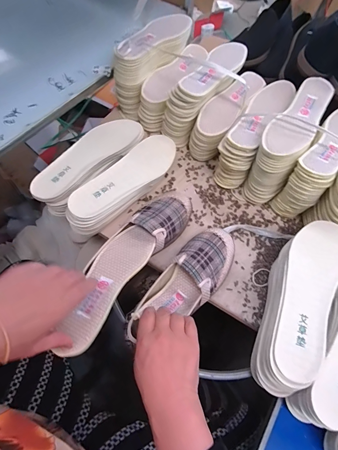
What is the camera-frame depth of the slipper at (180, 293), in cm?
41.7
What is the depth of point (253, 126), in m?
0.52
